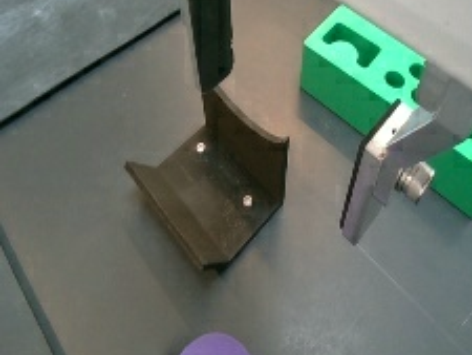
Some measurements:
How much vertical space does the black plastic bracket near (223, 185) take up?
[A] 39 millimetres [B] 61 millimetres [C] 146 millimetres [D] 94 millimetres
[B] 61 millimetres
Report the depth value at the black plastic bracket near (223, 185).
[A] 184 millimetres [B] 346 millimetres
[B] 346 millimetres
